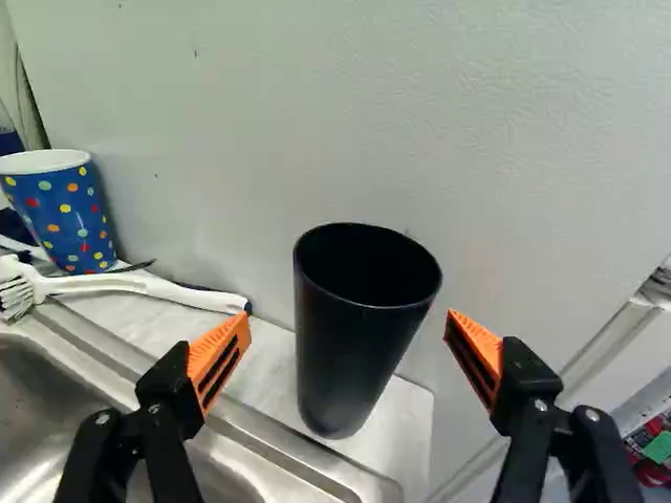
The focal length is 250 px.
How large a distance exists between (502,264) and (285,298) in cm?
21.2

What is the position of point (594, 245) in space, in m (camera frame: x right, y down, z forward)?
(0.158, -0.010, 0.156)

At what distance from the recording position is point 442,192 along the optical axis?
0.574 feet

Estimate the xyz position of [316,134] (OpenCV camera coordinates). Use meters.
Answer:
(-0.022, -0.095, 0.188)

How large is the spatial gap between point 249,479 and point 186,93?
31.5 cm

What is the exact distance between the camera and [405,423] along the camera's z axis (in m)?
0.23

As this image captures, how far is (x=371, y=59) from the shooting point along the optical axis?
0.506ft

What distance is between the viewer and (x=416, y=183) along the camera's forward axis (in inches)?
7.02

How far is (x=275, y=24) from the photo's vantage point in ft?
0.54

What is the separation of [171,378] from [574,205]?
23.5 centimetres

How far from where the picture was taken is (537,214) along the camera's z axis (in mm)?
160

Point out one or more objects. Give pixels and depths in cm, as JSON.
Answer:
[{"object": "black cup", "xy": [355, 347], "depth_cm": 13.3}, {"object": "dotted blue cup", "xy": [66, 215], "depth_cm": 27.3}, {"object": "white brush", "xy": [148, 288], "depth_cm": 29.9}]

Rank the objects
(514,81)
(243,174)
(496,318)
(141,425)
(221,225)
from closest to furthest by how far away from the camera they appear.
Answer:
(141,425) → (514,81) → (496,318) → (243,174) → (221,225)

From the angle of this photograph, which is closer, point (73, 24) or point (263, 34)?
point (263, 34)

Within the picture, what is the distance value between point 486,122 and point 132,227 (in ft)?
1.35

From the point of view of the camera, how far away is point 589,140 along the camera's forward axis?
0.13 metres

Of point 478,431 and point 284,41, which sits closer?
point 284,41

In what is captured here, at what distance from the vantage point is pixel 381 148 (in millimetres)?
176
